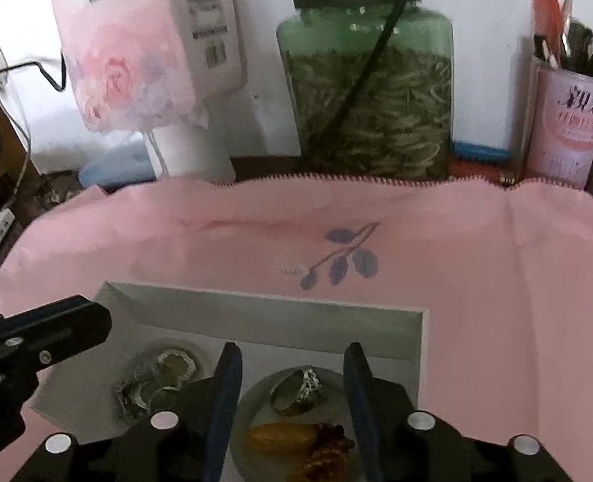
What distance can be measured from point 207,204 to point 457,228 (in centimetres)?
17.8

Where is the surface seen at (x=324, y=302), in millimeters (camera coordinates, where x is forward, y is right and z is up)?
(159, 13, -27)

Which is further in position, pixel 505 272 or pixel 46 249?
pixel 46 249

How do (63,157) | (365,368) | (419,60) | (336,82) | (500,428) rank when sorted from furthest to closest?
1. (63,157)
2. (336,82)
3. (419,60)
4. (500,428)
5. (365,368)

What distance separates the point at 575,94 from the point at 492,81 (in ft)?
0.283

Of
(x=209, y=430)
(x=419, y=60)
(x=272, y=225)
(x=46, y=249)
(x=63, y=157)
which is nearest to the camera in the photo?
(x=209, y=430)

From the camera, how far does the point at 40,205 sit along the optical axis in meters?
0.436

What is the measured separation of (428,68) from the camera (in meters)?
0.187

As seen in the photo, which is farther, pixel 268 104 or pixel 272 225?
pixel 268 104

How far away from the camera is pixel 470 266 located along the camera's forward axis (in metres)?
0.211

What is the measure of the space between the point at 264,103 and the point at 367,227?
0.560 feet

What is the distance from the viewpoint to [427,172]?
0.762ft

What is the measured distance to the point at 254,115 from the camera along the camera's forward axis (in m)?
0.343

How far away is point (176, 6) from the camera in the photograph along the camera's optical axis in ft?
0.621

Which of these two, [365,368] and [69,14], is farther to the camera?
[69,14]

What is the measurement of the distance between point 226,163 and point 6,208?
443 mm

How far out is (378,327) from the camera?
15.9 centimetres

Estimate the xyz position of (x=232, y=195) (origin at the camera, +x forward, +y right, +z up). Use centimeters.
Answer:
(24.6, -4.5, 3.2)

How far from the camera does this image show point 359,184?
21.6cm

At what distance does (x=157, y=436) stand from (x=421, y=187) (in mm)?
204

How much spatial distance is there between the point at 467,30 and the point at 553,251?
0.588 ft

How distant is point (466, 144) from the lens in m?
0.289

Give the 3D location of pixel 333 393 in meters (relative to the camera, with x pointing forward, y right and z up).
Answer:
(0.158, 0.018, -0.072)
